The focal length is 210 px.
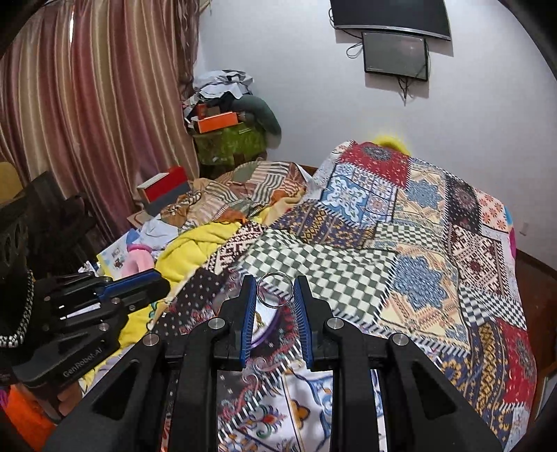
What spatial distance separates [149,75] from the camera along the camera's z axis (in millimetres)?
1192

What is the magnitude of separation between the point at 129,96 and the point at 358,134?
5.750 ft

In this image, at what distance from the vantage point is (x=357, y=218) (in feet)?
1.786

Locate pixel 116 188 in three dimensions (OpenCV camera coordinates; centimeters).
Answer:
(-117.6, -31.6, 130.3)

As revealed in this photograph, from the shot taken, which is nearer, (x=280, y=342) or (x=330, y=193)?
(x=280, y=342)

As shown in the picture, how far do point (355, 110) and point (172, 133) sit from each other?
141.8cm

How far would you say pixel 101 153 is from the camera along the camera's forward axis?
3.707ft

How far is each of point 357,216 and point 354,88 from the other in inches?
42.80

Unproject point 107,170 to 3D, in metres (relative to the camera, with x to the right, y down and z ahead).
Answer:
(-1.221, -0.438, 1.206)

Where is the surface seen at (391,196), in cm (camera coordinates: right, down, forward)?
(36.1, -10.1, 57.0)

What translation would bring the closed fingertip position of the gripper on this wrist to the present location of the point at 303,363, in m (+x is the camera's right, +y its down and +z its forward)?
(0.040, 0.137, 0.110)

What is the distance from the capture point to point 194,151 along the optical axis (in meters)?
1.658

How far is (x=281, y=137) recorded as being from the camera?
166.7cm

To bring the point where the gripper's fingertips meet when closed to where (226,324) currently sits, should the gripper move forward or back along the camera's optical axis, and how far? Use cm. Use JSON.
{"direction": "back", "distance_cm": 5.3}

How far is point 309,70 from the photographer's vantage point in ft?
3.882

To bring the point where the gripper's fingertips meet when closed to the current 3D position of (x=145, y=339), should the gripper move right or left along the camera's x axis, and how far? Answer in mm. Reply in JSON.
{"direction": "left", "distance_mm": 49}

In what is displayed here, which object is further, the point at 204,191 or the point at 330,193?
the point at 204,191

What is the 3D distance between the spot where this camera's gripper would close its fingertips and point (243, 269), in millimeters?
241

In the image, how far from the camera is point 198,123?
4.303 ft

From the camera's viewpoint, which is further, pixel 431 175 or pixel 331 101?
pixel 331 101

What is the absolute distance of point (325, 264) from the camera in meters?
0.355

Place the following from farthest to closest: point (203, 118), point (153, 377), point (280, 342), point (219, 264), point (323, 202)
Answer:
point (203, 118) → point (323, 202) → point (219, 264) → point (280, 342) → point (153, 377)

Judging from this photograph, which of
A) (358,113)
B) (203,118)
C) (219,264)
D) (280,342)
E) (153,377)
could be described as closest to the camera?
(153,377)

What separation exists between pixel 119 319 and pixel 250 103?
5.250 feet

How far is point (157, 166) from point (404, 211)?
1.770 m

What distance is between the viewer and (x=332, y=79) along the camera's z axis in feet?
3.740

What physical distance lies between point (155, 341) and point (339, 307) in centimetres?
26.4
